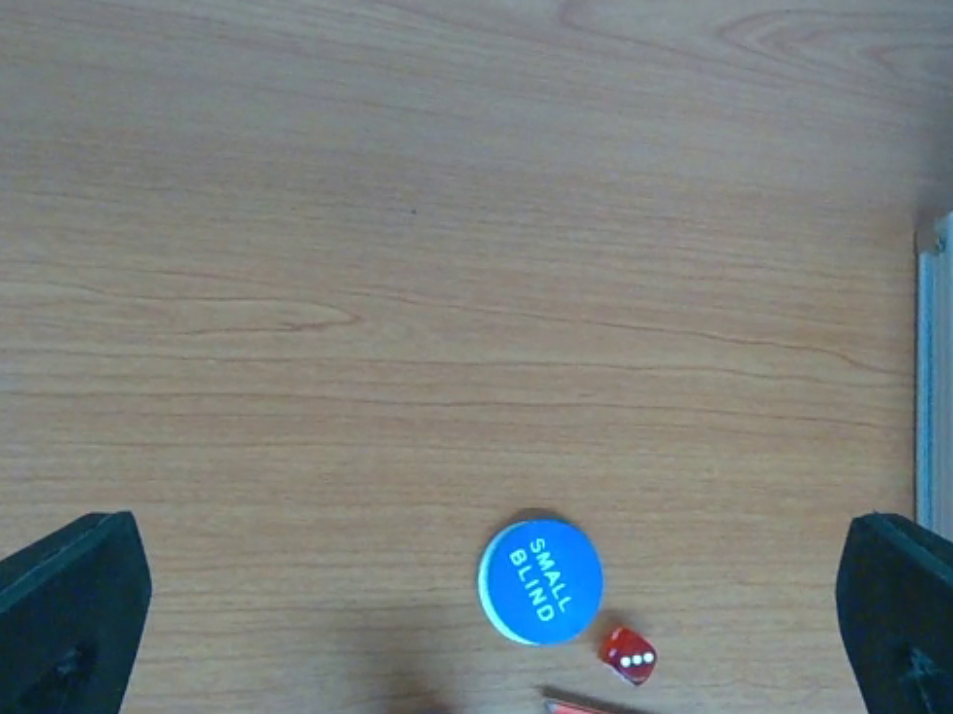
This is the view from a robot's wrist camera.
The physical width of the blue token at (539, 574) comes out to 51 millimetres.
